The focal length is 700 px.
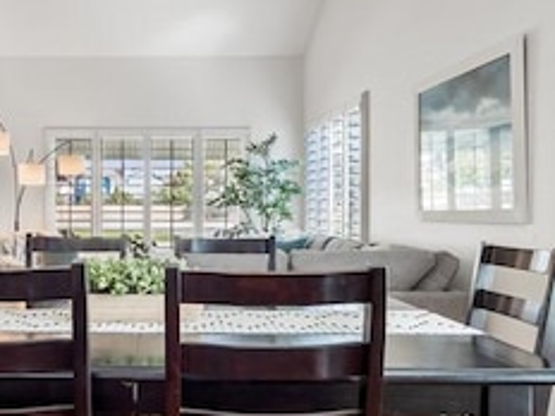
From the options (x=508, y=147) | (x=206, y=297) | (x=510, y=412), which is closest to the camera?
(x=206, y=297)

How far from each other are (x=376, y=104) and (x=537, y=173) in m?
2.26

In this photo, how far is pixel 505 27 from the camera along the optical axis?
12.1ft

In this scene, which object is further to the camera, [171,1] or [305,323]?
[171,1]

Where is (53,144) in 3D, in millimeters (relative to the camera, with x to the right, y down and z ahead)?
(-2470, -697, 7398)

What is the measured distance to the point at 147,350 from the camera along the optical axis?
63.5 inches

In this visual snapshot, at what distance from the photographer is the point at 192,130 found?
7.71m

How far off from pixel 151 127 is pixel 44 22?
161 centimetres

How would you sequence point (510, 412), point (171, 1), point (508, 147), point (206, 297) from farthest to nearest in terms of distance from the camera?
point (171, 1), point (508, 147), point (510, 412), point (206, 297)

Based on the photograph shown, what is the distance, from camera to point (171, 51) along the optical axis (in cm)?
756

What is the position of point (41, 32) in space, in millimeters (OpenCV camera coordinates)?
(-2470, -1836, 6994)

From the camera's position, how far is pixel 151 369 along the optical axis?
1.46 m

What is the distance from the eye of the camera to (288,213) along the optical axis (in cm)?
725

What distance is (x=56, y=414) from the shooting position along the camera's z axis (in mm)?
1333

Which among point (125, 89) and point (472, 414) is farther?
point (125, 89)

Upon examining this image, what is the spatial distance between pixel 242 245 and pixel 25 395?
59.0 inches

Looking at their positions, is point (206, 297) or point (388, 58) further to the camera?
point (388, 58)

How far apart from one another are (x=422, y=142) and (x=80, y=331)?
3.64m

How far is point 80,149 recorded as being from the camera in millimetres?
7482

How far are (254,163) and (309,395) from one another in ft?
20.1

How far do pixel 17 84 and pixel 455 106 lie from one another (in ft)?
16.5

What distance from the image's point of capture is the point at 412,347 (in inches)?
69.8

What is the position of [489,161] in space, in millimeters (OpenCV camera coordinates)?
(1025, -239, 3808)
